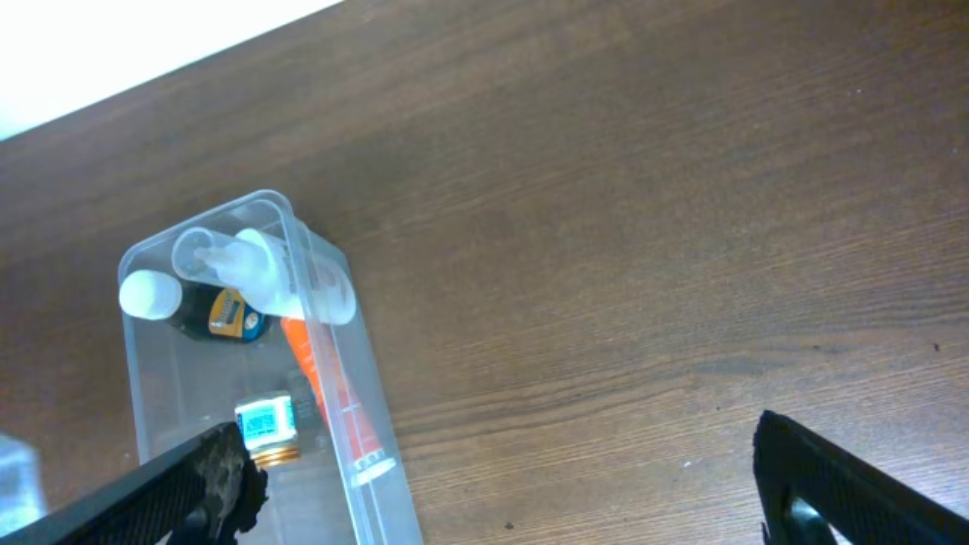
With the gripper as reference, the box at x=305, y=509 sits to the left.
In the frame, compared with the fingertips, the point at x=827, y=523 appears lower.
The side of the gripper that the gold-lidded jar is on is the left.
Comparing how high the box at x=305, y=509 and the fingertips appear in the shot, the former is lower.
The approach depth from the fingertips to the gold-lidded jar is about 21 cm.
